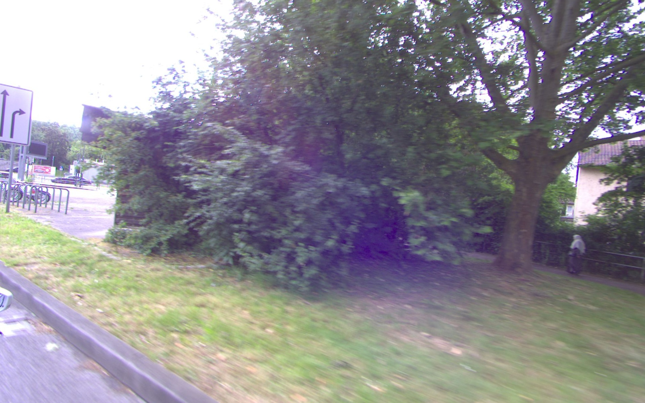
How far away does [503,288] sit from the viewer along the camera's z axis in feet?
23.5

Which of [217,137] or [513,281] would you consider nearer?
[217,137]

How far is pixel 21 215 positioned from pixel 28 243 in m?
5.50

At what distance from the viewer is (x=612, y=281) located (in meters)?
12.7

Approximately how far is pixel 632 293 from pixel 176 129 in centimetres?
1378

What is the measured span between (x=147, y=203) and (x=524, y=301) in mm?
7803

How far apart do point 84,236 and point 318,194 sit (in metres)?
6.01

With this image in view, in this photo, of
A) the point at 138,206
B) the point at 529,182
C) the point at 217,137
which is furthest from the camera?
the point at 529,182

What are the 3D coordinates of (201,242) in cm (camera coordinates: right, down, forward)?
(-282, 72, 764)

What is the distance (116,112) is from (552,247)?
17.8 metres

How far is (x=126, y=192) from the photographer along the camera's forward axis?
674 cm

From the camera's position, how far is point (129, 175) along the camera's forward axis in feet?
25.7

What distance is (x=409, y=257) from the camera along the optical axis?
957cm

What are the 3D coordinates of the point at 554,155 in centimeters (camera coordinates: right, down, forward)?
(664, -154, 957)

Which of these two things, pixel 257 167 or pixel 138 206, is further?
pixel 138 206

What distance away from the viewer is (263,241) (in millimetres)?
6259

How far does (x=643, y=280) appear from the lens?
529 inches

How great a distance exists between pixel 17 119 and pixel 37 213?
3.34m

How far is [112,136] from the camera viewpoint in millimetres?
6250

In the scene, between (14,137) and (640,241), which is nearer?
(14,137)

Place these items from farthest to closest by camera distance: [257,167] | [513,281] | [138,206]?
[513,281], [138,206], [257,167]

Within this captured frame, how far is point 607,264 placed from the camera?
46.9ft

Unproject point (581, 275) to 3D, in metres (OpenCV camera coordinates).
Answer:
(10.20, 2.50, 13.14)
